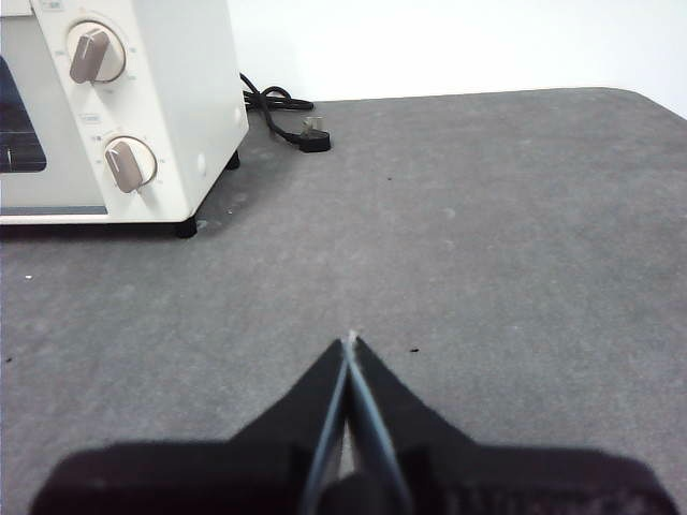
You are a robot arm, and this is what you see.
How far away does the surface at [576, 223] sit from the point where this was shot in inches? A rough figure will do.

16

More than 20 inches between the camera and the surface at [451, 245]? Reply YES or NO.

NO

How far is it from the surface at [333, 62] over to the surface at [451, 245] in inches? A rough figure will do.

16

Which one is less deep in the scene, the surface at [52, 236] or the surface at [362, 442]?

surface at [362, 442]

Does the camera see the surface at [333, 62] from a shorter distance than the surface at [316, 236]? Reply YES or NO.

NO

